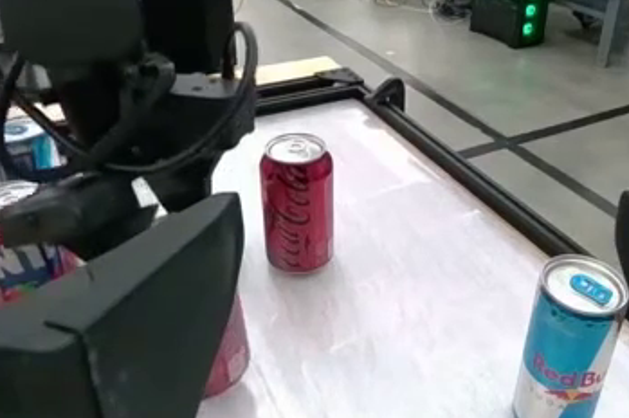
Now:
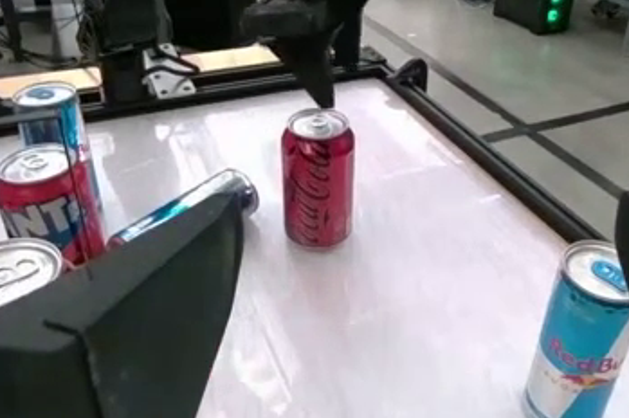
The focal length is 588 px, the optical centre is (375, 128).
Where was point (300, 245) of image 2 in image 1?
[281, 271]
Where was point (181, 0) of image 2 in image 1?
[156, 27]
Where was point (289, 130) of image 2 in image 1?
[267, 156]
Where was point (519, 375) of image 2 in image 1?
[506, 392]
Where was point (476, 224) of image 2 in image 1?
[458, 241]
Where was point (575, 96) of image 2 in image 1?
[553, 107]
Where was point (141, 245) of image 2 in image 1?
on the gripper
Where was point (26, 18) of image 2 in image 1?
out of view
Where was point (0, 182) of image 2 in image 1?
out of view
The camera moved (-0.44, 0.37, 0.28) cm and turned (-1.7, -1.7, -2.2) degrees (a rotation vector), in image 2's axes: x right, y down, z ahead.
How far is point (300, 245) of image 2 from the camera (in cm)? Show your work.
Same point in image 1: (281, 271)
Lens distortion: small
With the camera's turn undone = (281, 271) rotated by (1.7, 1.7, 2.2) degrees = (294, 249)
Shift in x = 294 - 300 = -6 px, too small to triangulate
Depth ≈ 56.0 cm
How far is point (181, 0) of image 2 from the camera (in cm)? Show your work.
Same point in image 1: (156, 27)
Lens distortion: small
With the camera's turn undone = (156, 27) rotated by (1.7, 1.7, 2.2) degrees = (179, 2)
Shift in x = 179 - 181 = -2 px, too small to triangulate
Depth ≈ 304.7 cm
